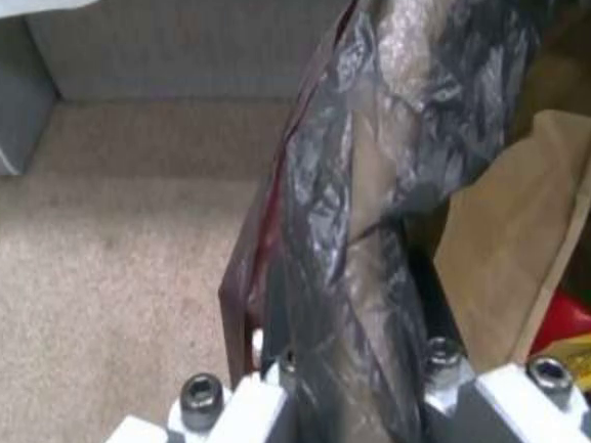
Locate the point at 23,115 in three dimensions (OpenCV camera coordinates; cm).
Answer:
(-33.5, -9.8, 60.7)

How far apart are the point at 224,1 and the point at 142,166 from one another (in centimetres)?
18.4

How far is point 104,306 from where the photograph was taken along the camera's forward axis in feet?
1.748

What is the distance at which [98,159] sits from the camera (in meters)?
0.624

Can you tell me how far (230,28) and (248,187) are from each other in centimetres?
14.2

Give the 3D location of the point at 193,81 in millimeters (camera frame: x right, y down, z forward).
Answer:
(-131, -135, 635)

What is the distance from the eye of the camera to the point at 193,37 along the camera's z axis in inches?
23.35

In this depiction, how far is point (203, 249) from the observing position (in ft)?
1.841

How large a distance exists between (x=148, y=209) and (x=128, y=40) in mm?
156

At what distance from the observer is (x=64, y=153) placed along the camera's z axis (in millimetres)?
629

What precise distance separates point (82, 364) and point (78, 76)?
29.2 centimetres

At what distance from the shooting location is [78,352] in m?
0.511

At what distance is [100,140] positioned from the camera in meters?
0.638

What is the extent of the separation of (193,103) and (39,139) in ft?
0.656

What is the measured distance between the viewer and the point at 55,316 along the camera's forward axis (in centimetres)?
52.9

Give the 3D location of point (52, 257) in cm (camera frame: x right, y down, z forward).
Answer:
(-27.5, 3.0, 56.2)

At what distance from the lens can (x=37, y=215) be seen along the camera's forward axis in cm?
58.8

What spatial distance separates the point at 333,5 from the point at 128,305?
1.095ft
